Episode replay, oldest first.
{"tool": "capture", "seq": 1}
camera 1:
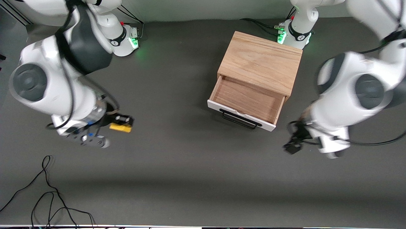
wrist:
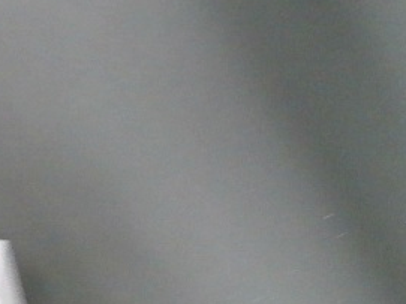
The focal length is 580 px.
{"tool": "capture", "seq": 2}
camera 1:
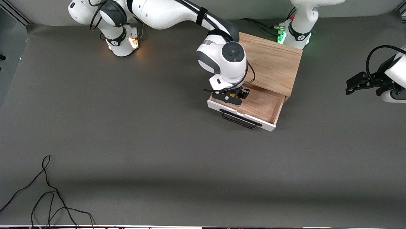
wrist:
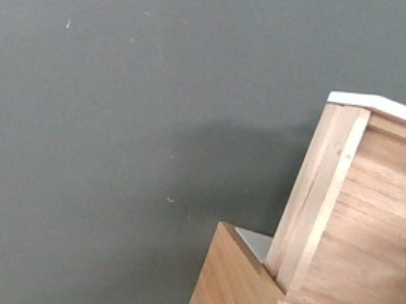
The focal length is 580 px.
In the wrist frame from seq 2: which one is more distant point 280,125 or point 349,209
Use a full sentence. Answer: Between point 280,125 and point 349,209, the greater distance from the camera belongs to point 280,125.
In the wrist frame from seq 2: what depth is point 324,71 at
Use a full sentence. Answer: Relative to the camera, point 324,71 sits at a depth of 23.9in.
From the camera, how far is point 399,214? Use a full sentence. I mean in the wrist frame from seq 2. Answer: The depth of point 399,214 is 19.9in.
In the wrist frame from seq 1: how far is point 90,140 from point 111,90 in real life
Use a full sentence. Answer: Point 90,140 lies at a distance from point 111,90 of about 1.8in.
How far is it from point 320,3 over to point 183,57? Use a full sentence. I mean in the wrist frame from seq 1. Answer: The real-world distance between point 320,3 and point 183,57 is approximately 4.7in.
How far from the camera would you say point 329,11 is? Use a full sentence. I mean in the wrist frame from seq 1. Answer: In camera coordinates, point 329,11 has a depth of 19.6in.
